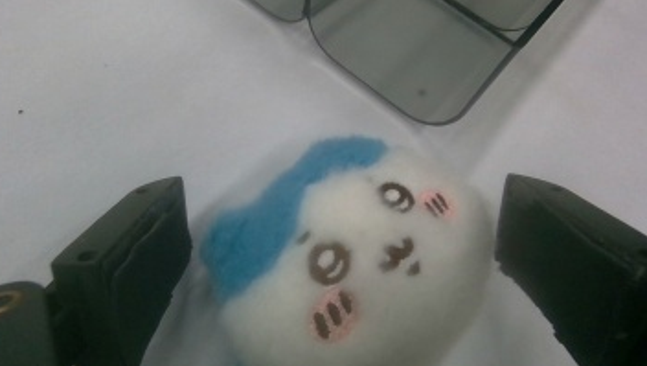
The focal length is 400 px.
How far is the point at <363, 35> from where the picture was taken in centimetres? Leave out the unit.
14.8
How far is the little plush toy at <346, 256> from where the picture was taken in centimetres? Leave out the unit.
8.2
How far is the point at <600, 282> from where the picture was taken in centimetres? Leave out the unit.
6.8
